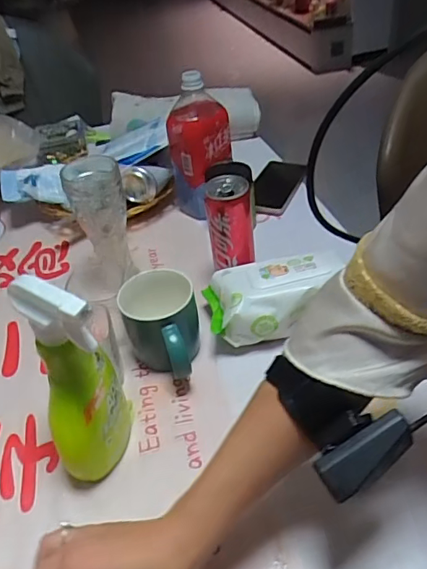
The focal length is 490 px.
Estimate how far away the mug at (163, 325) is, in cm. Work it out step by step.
Opposite edges: (174, 269), (174, 382)
True size ≈ 12.6 cm
Size in pixels = 382 - 269 = 113 px
Depth = focal length · true size / size in pixels = 490 · 12.6 / 113 = 54.6 cm
